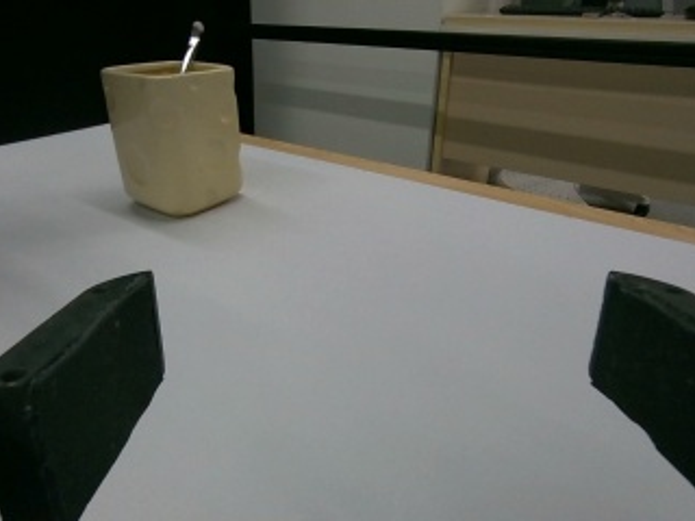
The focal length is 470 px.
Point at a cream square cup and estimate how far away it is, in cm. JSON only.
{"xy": [172, 109], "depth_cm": 33.7}
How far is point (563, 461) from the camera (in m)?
0.184
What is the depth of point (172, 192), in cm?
36.5
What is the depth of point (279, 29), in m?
1.372
